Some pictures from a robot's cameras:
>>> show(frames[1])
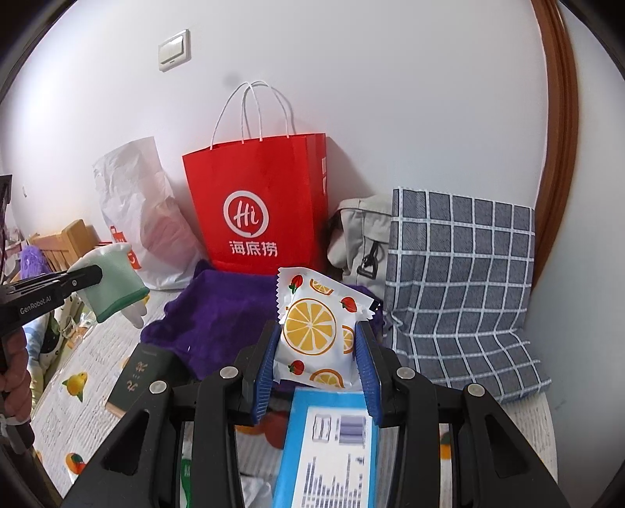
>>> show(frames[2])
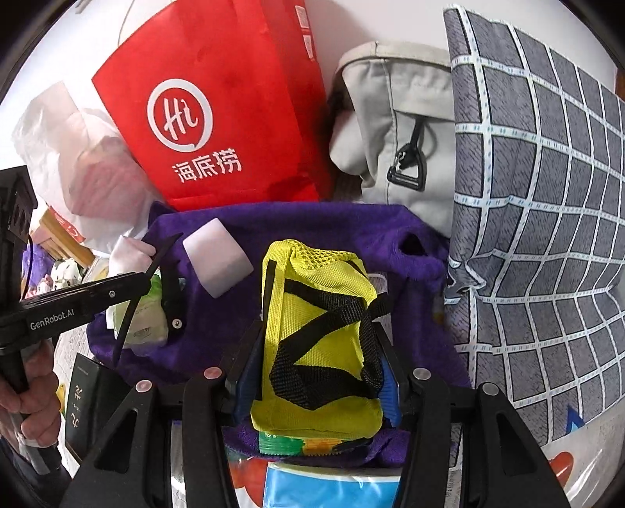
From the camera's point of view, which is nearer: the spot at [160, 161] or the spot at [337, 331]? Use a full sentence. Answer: For the spot at [160, 161] versus the spot at [337, 331], closer to the camera is the spot at [337, 331].
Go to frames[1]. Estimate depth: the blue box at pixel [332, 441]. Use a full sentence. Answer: The blue box at pixel [332, 441] sits 17.9 centimetres from the camera.
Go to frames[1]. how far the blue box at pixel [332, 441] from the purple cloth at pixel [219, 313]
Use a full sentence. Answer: A string stretched from the blue box at pixel [332, 441] to the purple cloth at pixel [219, 313] would measure 30.4 centimetres.
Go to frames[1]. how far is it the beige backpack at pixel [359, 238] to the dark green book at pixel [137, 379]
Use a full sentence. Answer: Measured point to point, the beige backpack at pixel [359, 238] and the dark green book at pixel [137, 379] are 39.0 centimetres apart.
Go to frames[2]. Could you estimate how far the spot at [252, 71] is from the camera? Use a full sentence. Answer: In camera coordinates, the spot at [252, 71] has a depth of 13.6 centimetres.
